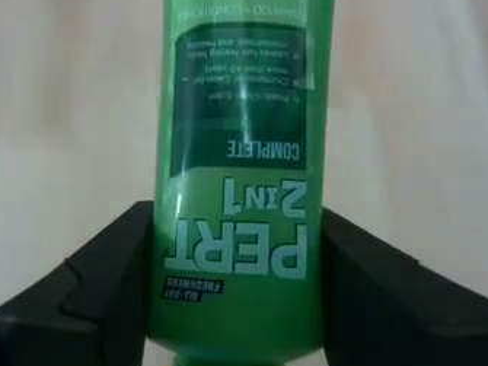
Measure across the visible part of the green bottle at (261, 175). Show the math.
True span ≈ 3.1 cm
Edges: (156, 172), (320, 178)
Span in the image = √((320 − 156)² + (178 − 172)²) = 164 px
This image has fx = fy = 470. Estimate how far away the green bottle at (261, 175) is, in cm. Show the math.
Distance = focal length × true span / span in the image = 470 × 3.1 / 164 = 8.9 cm
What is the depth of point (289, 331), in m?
0.081
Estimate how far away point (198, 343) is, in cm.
8.1
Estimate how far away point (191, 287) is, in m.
0.083
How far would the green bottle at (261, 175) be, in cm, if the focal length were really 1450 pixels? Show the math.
Distance = focal length × true span / span in the image = 1450 × 3.1 / 164 = 27.4 cm
